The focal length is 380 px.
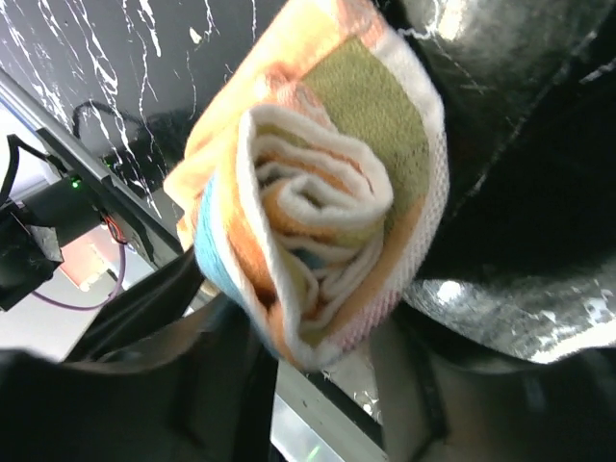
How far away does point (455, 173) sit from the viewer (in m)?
0.10

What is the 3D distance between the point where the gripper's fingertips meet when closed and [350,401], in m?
0.17

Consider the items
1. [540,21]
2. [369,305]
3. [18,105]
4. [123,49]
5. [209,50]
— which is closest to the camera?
[540,21]

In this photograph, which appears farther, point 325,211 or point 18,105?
point 18,105

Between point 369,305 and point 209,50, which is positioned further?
point 209,50

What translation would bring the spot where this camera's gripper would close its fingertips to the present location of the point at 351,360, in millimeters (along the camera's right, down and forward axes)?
(25, 55, 74)

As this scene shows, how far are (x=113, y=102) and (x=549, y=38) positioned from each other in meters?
0.24

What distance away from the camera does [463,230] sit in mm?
108

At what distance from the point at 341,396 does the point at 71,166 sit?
1.208 feet

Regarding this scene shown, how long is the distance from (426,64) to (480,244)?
0.05 metres

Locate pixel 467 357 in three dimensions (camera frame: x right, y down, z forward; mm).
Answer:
(30, 23, 71)

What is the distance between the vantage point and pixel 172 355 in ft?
0.24

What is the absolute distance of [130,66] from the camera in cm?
19.0

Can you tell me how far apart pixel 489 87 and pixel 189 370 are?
3.42 inches

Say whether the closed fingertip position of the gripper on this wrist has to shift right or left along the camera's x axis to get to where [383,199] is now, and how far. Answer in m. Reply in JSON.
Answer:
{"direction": "right", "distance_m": 0.019}

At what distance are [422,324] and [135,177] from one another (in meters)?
0.28

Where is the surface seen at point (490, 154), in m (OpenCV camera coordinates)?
(0.042, -0.019, 0.089)

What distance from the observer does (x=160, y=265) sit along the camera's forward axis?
44.0 centimetres

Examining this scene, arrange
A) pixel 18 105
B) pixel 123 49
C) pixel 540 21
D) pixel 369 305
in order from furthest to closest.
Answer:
1. pixel 18 105
2. pixel 123 49
3. pixel 369 305
4. pixel 540 21

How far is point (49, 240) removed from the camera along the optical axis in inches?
15.01

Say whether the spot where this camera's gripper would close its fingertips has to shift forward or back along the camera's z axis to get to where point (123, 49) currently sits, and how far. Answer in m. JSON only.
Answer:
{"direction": "forward", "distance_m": 0.035}

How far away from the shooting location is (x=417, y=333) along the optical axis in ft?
0.29

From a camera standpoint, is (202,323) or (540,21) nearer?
(540,21)

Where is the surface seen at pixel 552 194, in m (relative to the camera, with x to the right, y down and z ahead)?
(0.054, -0.009, 0.084)

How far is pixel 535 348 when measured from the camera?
116 millimetres

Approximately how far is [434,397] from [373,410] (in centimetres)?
19.8

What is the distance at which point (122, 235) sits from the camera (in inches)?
17.46
